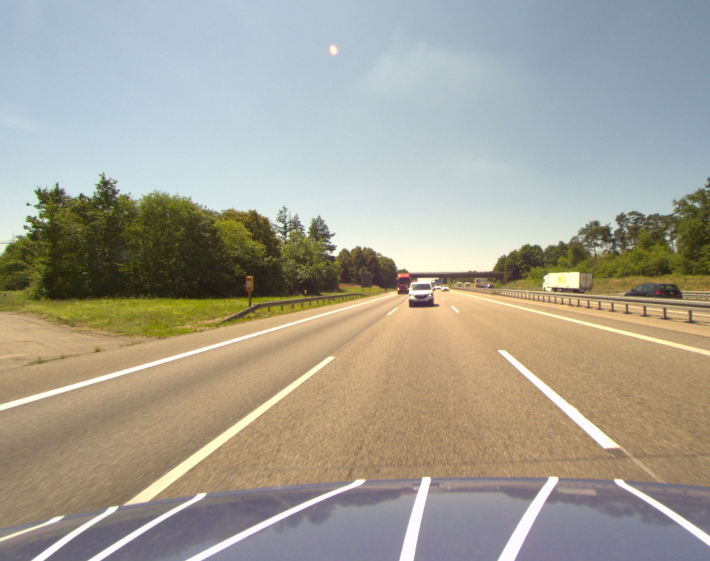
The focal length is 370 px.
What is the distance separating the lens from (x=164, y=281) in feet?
130

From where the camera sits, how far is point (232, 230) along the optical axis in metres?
41.1

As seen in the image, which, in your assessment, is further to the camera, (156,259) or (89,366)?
(156,259)

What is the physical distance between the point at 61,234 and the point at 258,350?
34.8m

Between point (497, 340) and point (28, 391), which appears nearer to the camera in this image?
point (28, 391)

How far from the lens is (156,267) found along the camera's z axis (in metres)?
40.4

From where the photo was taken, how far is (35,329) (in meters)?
17.5

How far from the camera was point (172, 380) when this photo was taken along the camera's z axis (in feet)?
25.8

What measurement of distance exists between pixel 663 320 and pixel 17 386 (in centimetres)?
1757

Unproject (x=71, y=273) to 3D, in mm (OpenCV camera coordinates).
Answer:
(-22928, -482, 36743)

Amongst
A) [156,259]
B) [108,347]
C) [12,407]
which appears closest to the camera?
[12,407]

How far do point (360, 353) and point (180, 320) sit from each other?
13.6m

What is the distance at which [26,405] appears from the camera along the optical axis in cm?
690

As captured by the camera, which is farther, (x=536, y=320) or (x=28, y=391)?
(x=536, y=320)

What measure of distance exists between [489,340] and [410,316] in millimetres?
9717

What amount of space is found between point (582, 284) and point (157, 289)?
6310 cm

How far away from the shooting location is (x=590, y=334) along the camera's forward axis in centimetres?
957

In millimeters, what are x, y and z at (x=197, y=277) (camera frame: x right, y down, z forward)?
(-14712, -191, 40353)

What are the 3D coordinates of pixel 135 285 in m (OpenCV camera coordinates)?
(-18.99, 0.53, 38.31)

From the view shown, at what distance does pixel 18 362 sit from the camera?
11.1 meters

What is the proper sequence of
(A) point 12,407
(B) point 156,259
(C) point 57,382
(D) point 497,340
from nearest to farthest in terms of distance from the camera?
(A) point 12,407
(C) point 57,382
(D) point 497,340
(B) point 156,259

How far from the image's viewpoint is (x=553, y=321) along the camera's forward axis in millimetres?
13231

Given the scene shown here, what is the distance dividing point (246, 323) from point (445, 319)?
9.50 meters
